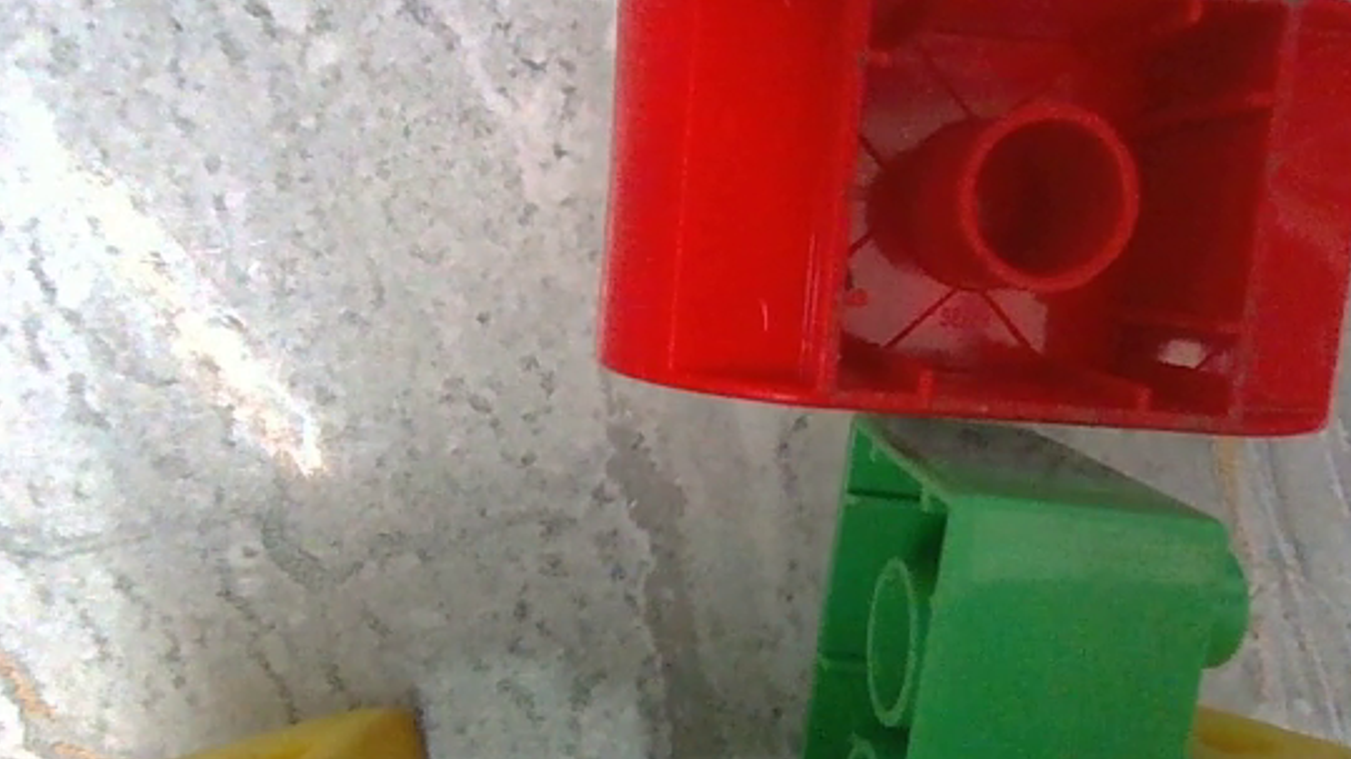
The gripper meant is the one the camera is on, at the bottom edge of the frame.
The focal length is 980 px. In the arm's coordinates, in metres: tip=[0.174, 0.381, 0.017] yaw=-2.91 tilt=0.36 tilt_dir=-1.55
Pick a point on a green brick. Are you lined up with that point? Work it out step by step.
Green brick: at (1013, 757)
Spot straight below the gripper: (749, 740)
Error right in the image ≈ 0.015 m
Error up in the image ≈ 0.013 m
Image right, in the arm's axes = (cos(yaw), sin(yaw)) = (cos(-2.91), sin(-2.91)) = (-0.973, -0.230)
Image up, in the arm's axes = (-sin(yaw), cos(yaw)) = (0.230, -0.973)
Move = error right × image right + error up × image up = 0.015 × (-0.973, -0.230) + 0.013 × (0.230, -0.973) = (-0.012, -0.016) m
New position = tip + move = (0.174, 0.381) + (-0.012, -0.016) = (0.162, 0.365) m
Length of the move = √((-0.012)² + (-0.016)²) = 0.02000 m
Lined up (within 0.02 m)? 0.02000 ≥ 0.02, so no
